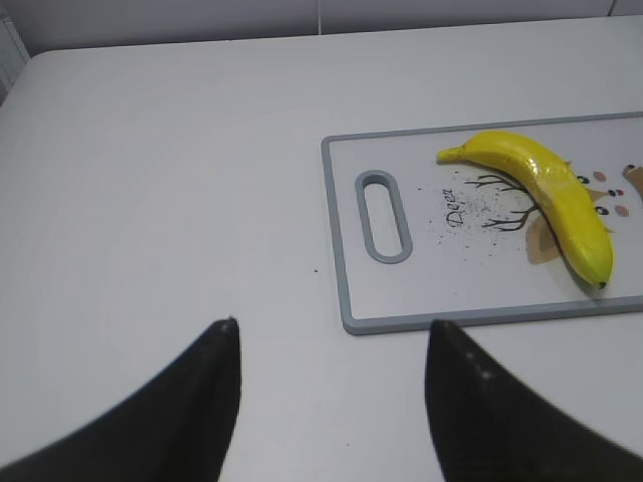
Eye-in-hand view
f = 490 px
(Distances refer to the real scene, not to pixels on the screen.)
> Tell me how far it is between point (602, 157) and point (189, 362).
approximately 19.6in
> Looking at this photo, what's the depth of point (479, 101)?
approximately 21.8in
> How much farther from the camera is point (16, 72) than point (189, 362)?
approximately 22.1in
> does the camera sit more than 10in from point (602, 157)
Write 1 for yes and 0 for no.
1
> how far is it point (347, 248) to point (401, 117)
approximately 7.6in
> What depth does the camera see point (347, 248) at?
approximately 16.6in
